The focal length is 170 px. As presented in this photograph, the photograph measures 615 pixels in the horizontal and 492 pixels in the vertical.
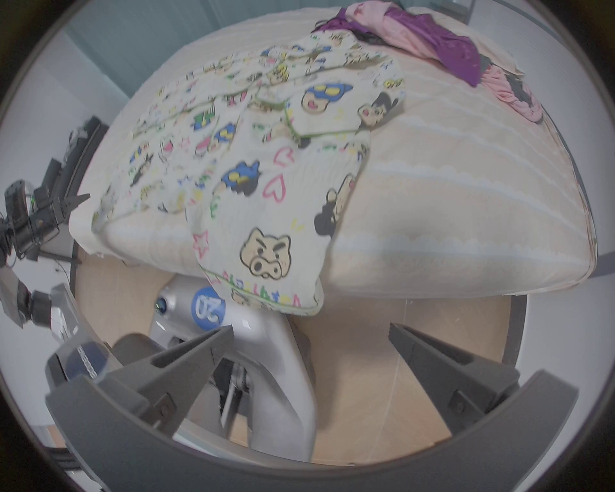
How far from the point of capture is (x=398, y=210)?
13.6 cm

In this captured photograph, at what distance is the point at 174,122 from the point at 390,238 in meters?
0.39

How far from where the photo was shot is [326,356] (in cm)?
48.1

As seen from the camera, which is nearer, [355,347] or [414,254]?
[414,254]

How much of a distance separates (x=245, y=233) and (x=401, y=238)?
13.6 cm

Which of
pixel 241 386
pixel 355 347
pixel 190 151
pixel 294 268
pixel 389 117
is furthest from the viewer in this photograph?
pixel 355 347

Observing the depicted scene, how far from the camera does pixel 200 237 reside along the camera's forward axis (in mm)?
147

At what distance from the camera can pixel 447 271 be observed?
12.9 cm

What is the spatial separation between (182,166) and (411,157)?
0.28 metres

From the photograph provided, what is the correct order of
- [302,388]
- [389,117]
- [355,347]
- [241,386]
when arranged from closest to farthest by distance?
[389,117] < [302,388] < [241,386] < [355,347]

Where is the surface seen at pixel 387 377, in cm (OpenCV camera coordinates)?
(27.8, 45.6, 44.6)

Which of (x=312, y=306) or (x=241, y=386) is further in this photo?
(x=241, y=386)

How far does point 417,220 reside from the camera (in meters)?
0.13

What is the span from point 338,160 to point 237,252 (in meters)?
0.12

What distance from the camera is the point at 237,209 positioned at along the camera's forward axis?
0.14m

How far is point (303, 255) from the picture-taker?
125 millimetres

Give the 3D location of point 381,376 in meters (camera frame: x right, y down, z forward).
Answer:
(0.258, 0.450, 0.449)

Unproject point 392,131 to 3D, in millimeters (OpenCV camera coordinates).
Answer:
(97, -129, 152)

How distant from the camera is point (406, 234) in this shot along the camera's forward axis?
132 millimetres

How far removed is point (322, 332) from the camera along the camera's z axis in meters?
0.50

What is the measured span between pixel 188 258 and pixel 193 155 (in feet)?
0.45

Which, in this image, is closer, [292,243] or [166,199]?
[292,243]

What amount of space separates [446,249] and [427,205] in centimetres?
4.5
